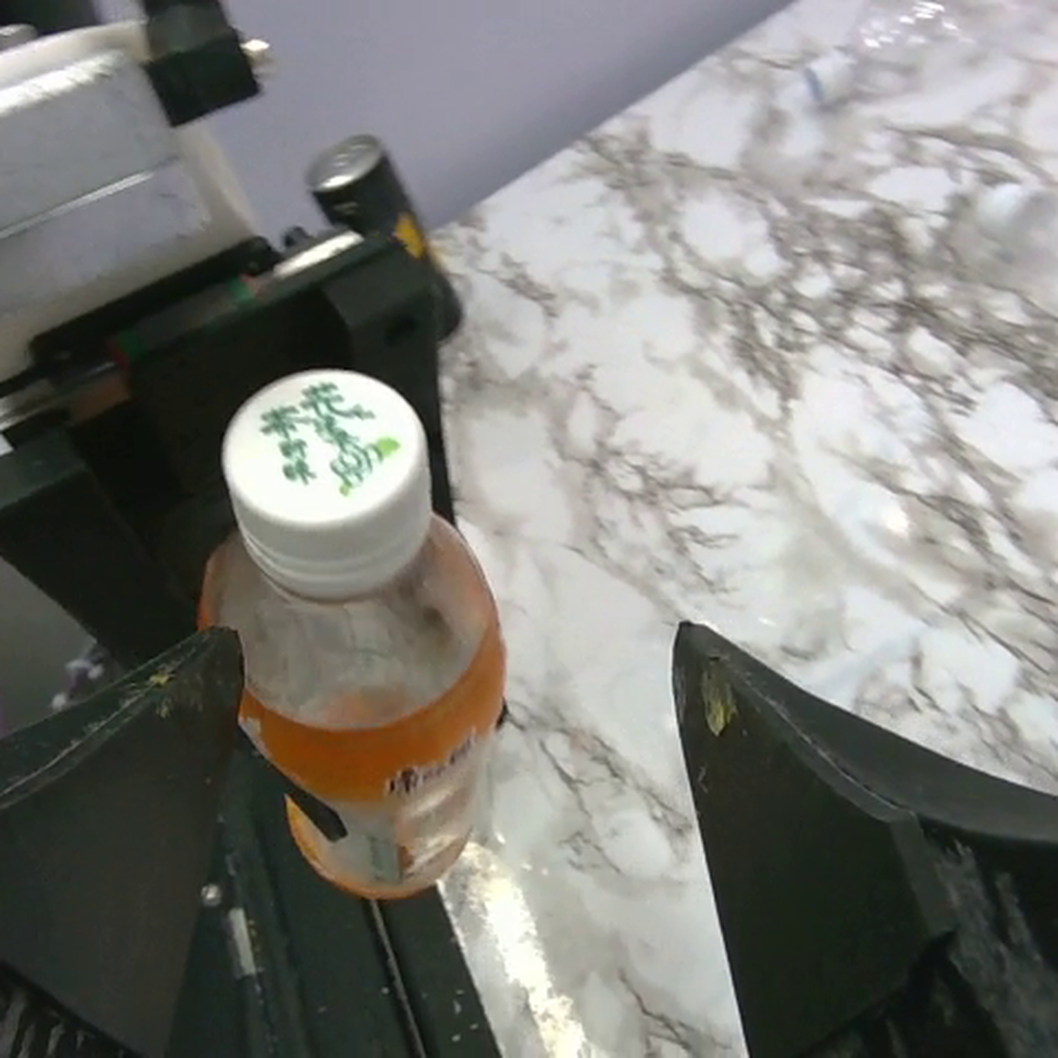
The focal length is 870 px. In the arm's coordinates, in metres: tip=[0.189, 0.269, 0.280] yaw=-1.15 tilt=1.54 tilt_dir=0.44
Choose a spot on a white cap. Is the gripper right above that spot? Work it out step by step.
White cap: at (325, 468)
Where the gripper would land: (455, 648)
Gap right in the image ≈ -0.003 m
Gap up in the image ≈ 0.007 m
Image right, in the arm's axes = (cos(yaw), sin(yaw)) = (cos(-1.15), sin(-1.15)) = (0.408, -0.913)
Image up, in the arm's axes = (-sin(yaw), cos(yaw)) = (0.913, 0.408)
Move = gap right · image right + gap up · image up = -0.003 · (0.408, -0.913) + 0.007 · (0.913, 0.408) = (0.005, 0.006) m
Target = tip + move = (0.189, 0.269) + (0.005, 0.006) = (0.194, 0.275) m
Distance to move = √(0.005² + 0.006²) = 0.008 m
Lined up (within 0.02 m)? 0.008 < 0.02, so yes
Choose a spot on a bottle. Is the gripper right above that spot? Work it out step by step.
Bottle: at (355, 596)
Where the gripper would land: (455, 648)
Gap right in the image ≈ -0.009 m
Gap up in the image ≈ 0.001 m
Image right, in the arm's axes = (cos(yaw), sin(yaw)) = (cos(-1.15), sin(-1.15)) = (0.408, -0.913)
Image up, in the arm's axes = (-sin(yaw), cos(yaw)) = (0.913, 0.408)
Move = gap right · image right + gap up · image up = -0.009 · (0.408, -0.913) + 0.001 · (0.913, 0.408) = (-0.003, 0.009) m
Target = tip + move = (0.189, 0.269) + (-0.003, 0.009) = (0.186, 0.278) m
Distance to move = √((-0.003)² + 0.009²) = 0.009 m
Lined up (within 0.02 m)? 0.009 < 0.02, so yes
